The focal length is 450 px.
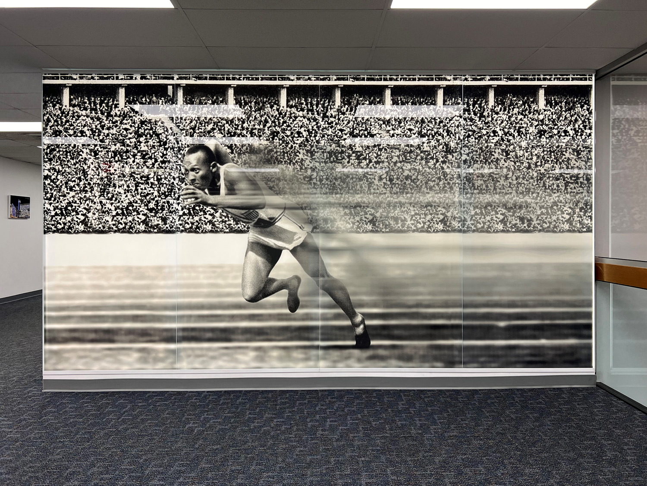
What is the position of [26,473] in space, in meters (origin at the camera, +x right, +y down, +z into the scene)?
(-1.74, 1.35, 2.66)

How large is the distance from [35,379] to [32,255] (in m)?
6.55

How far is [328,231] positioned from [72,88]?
104 inches

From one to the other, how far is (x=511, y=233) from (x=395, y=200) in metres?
1.11

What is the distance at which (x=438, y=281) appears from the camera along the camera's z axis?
165 inches

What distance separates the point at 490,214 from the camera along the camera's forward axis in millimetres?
4156

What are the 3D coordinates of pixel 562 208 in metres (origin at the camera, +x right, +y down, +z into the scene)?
(2.19, -0.32, 4.16)

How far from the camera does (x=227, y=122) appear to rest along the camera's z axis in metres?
4.12

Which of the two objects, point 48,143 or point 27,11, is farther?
point 48,143

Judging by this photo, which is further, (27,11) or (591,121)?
(591,121)

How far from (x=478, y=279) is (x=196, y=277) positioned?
8.48ft

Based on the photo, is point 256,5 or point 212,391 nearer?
point 256,5

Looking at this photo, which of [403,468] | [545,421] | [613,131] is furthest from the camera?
[613,131]

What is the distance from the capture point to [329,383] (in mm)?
4148

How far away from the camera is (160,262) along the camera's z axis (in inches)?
164

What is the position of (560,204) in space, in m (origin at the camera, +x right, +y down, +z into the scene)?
(2.17, -0.35, 4.16)

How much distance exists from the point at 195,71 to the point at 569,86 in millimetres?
3416

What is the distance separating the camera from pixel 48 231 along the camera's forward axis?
13.5 ft

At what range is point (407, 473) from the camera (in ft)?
8.75

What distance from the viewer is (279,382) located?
4129 millimetres

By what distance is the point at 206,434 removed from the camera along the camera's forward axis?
10.5ft

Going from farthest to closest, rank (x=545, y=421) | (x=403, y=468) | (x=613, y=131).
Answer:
(x=613, y=131) > (x=545, y=421) > (x=403, y=468)

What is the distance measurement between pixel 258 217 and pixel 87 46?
1.91 meters
